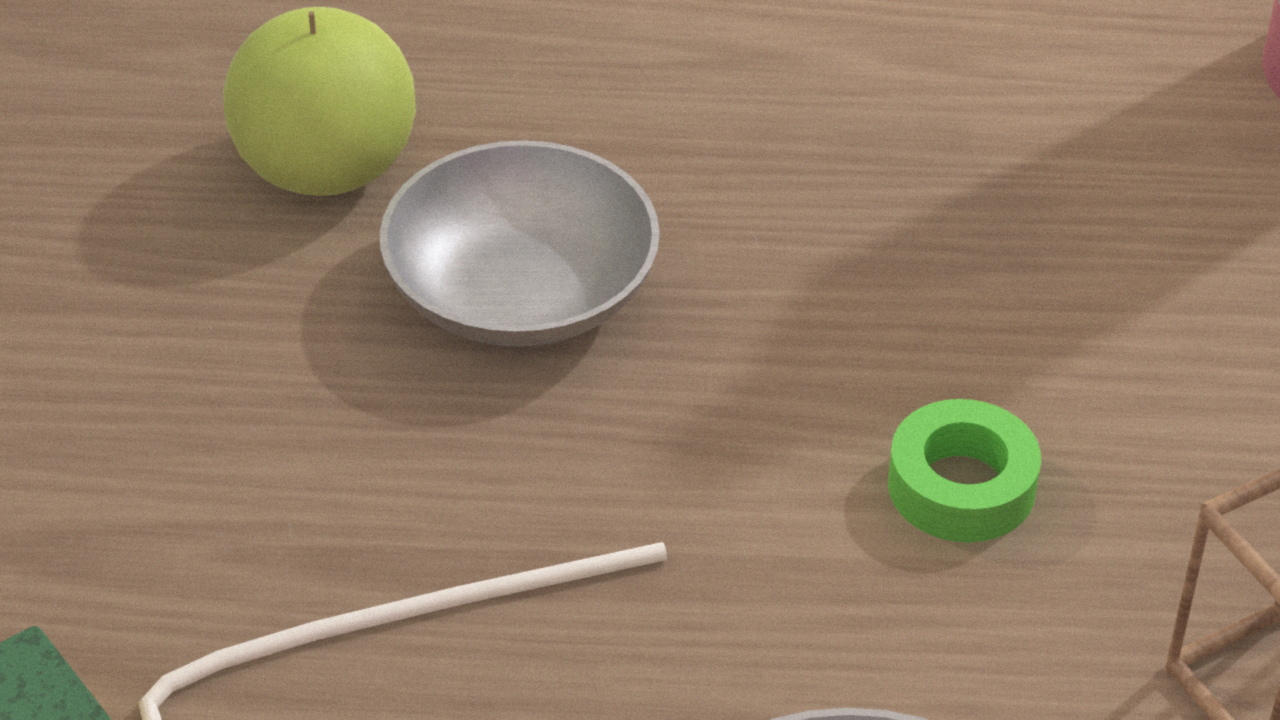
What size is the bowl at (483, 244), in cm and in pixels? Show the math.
Real span ≈ 11.1 cm
Edge pixels: (380, 244), (657, 244)
Apparent span = 657 - 380 = 277 px
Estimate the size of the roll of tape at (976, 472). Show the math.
Real span ≈ 5.5 cm
Edge pixels: (890, 462), (1037, 479)
Apparent span = √((1037 - 890)² + (479 - 462)²) = 148 px
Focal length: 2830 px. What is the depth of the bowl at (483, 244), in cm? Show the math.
Distance from the camera = focal length · real span / apparent span = 2830 · 11.1 / 277 = 113.4 cm
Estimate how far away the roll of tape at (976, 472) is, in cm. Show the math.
Distance from the camera = focal length · real span / apparent span = 2830 · 5.5 / 148 = 105.2 cm
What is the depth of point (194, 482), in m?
1.08
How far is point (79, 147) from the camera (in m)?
1.22
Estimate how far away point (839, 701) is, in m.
1.01
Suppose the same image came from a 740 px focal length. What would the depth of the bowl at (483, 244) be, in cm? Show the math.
Distance from the camera = focal length · real span / apparent span = 740 · 11.1 / 277 = 29.7 cm
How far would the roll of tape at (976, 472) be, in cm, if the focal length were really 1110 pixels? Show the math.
Distance from the camera = focal length · real span / apparent span = 1110 · 5.5 / 148 = 41.2 cm
